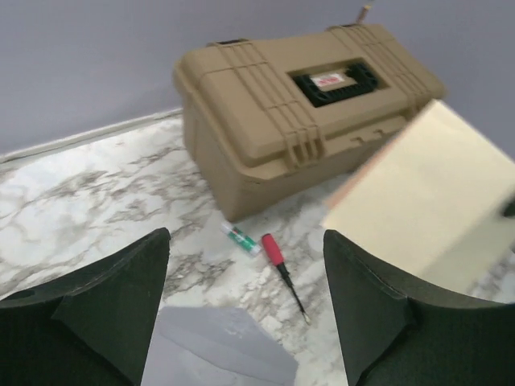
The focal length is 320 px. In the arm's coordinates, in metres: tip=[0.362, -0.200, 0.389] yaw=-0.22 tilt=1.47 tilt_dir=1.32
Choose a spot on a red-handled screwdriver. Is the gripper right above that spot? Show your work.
Red-handled screwdriver: pixel (270, 247)
Going straight down, the gripper lands at: (196, 351)
Offset right in the image ≈ 0.108 m
Offset up in the image ≈ 0.163 m
Image right, in the arm's axes = (cos(yaw), sin(yaw)) = (cos(-0.22), sin(-0.22)) = (0.976, -0.218)
Image up, in the arm's axes = (-sin(yaw), cos(yaw)) = (0.218, 0.976)
Move = offset right × image right + offset up × image up = 0.108 × (0.976, -0.218) + 0.163 × (0.218, 0.976) = (0.141, 0.136) m
Goal = tip + move = (0.362, -0.200) + (0.141, 0.136) = (0.503, -0.064) m
Length of the move = √(0.141² + 0.136²) = 0.196 m
Lined up (within 0.02 m)? 0.196 ≥ 0.02, so no
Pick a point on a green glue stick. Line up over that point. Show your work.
Green glue stick: pixel (229, 229)
Going straight down, the gripper lands at: (196, 351)
Offset right in the image ≈ 0.037 m
Offset up in the image ≈ 0.193 m
Image right, in the arm's axes = (cos(yaw), sin(yaw)) = (cos(-0.22), sin(-0.22)) = (0.976, -0.218)
Image up, in the arm's axes = (-sin(yaw), cos(yaw)) = (0.218, 0.976)
Move = offset right × image right + offset up × image up = 0.037 × (0.976, -0.218) + 0.193 × (0.218, 0.976) = (0.078, 0.180) m
Goal = tip + move = (0.362, -0.200) + (0.078, 0.180) = (0.440, -0.020) m
Length of the move = √(0.078² + 0.180²) = 0.196 m
Already lined up (within 0.02 m)? 0.196 ≥ 0.02, so no
